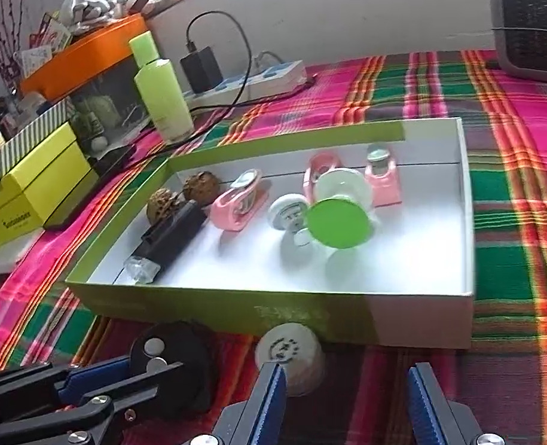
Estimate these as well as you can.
depth from camera for the spot at (142, 21)
[centimetres] Just the number. 63.5
What depth would a depth sensor at the camera report for the spot at (227, 359)? [centimetres] Just the number. 17.2
Find the distance between the spot at (487, 318) and the camera. [centimetres] Just the number. 13.6
Let me know the depth of the spot at (182, 259). [centimetres] Just the number. 25.0
What's the z-distance of the spot at (171, 91) from the camera? [centimetres] Just the number. 44.3
